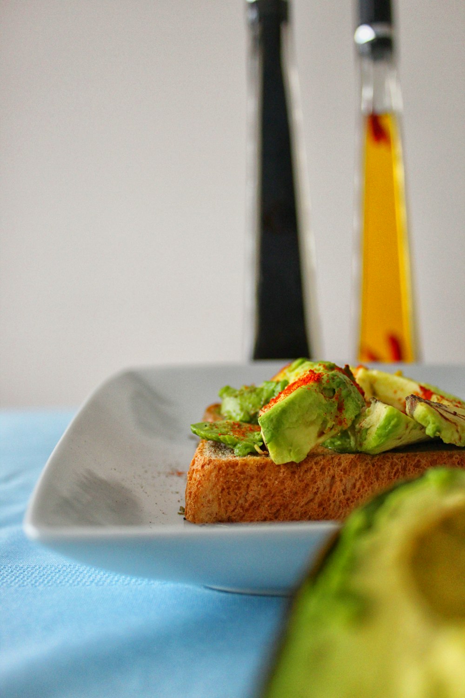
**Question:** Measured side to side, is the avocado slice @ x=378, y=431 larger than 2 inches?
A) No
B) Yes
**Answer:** A)

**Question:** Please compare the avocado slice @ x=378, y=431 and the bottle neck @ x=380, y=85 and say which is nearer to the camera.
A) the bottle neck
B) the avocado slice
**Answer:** B)

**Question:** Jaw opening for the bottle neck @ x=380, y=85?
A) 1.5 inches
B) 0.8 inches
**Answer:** B)

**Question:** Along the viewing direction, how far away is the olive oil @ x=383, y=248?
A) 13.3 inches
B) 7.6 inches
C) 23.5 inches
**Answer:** C)

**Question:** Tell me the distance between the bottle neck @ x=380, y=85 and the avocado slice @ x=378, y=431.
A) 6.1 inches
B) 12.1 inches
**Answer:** B)

